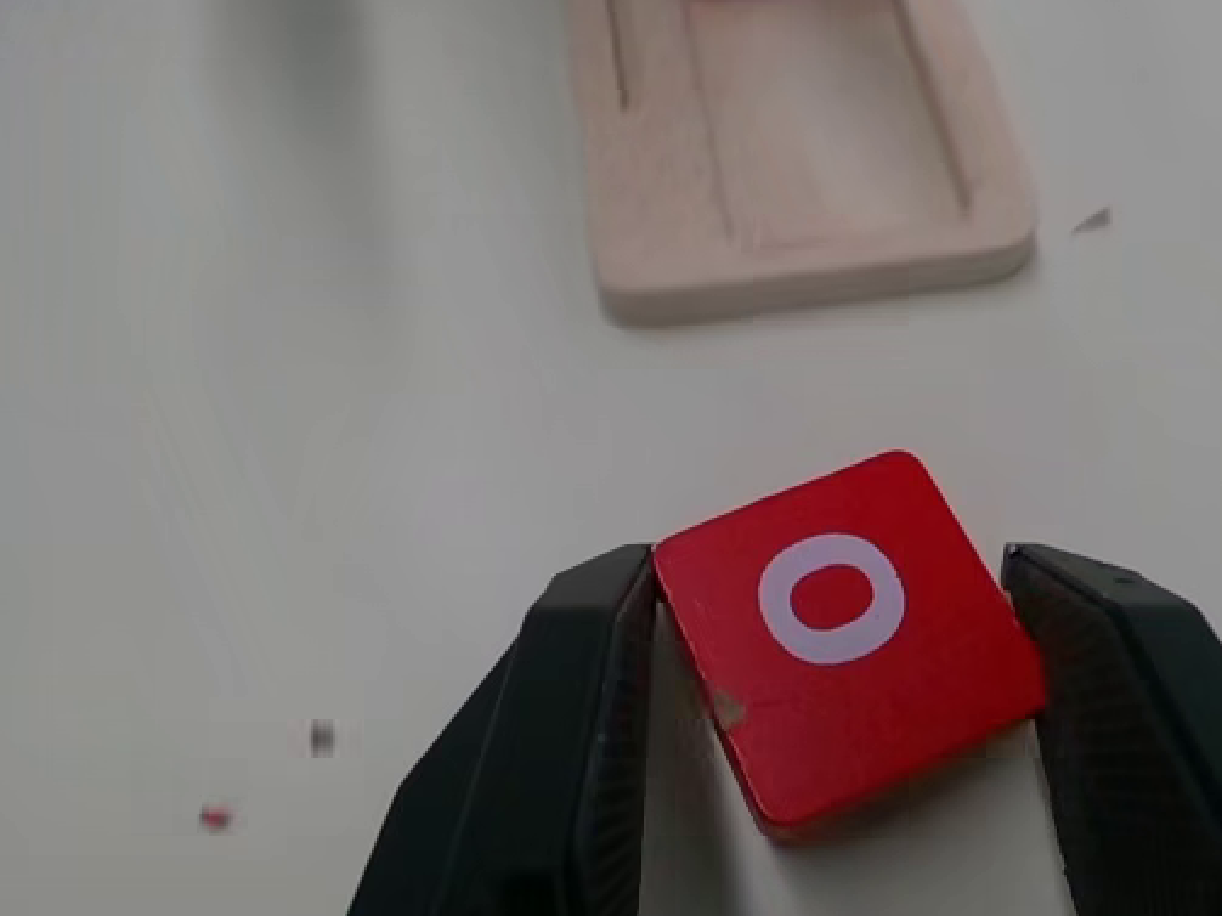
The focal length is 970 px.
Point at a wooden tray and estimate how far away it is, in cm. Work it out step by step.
Position in the image: (805, 171)
Edge pixels: (579, 119), (992, 74)
Size in pixels = sqrt((992 - 579)^2 + (119 - 74)^2) = 415 px
Real size ≈ 6.2 cm
Depth = focal length * real size / size in pixels = 970 * 6.2 / 415 = 14.5 cm
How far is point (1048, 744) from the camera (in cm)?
9.5
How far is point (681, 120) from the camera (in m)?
0.14
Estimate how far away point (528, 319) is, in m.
0.13
